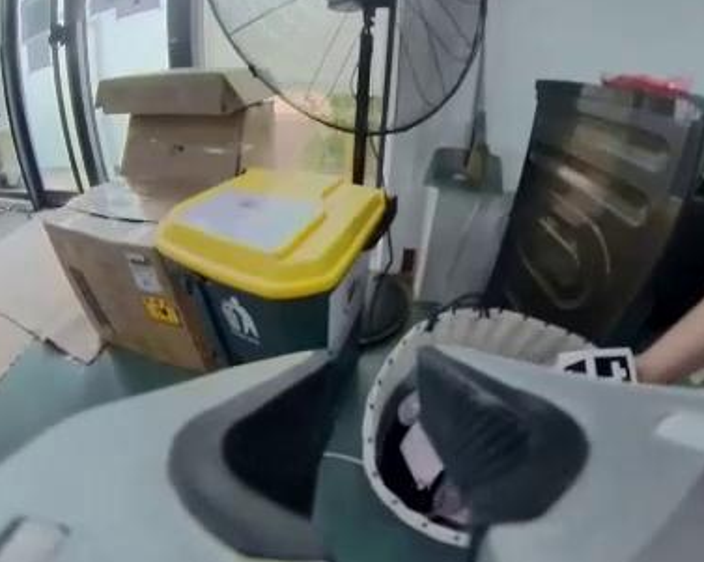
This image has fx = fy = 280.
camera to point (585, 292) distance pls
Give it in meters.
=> About 0.469 meters
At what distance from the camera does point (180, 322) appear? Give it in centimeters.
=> About 66.9 centimeters
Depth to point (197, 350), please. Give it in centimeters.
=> About 73.8 centimeters
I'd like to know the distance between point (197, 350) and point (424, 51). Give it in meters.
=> About 1.121 meters
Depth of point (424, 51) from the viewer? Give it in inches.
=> About 26.6 inches
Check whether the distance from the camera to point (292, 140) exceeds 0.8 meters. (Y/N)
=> Y
